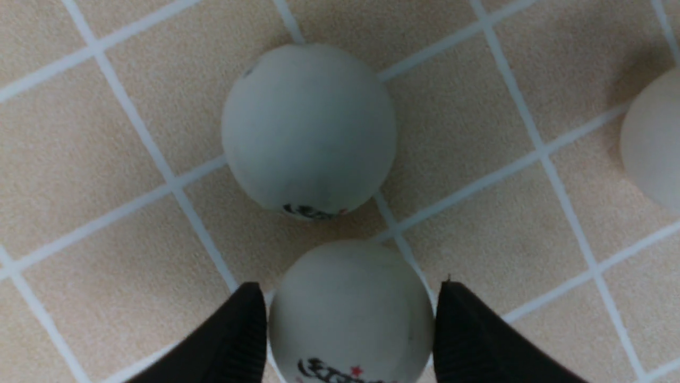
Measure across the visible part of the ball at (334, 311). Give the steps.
True span: about 3.7 cm
Edge pixels: (270, 311), (432, 311)
Span in pixels = 432 - 270 = 162 px
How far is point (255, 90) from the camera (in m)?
0.097
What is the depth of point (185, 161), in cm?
12.9
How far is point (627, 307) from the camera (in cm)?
14.6
